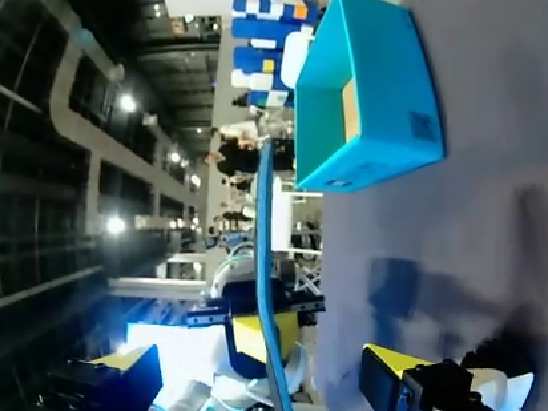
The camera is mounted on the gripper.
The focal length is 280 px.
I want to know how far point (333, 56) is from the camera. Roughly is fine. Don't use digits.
Five hundred sixty-nine millimetres.

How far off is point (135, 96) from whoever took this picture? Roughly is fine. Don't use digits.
Six thousand four hundred ninety-eight millimetres.

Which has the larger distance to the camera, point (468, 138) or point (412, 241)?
Point (412, 241).

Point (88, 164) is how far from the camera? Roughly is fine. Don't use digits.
Five thousand ninety-seven millimetres.

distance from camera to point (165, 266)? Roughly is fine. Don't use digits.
Six thousand seven hundred seventeen millimetres.

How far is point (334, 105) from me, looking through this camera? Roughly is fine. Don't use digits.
Seven hundred twenty-three millimetres.

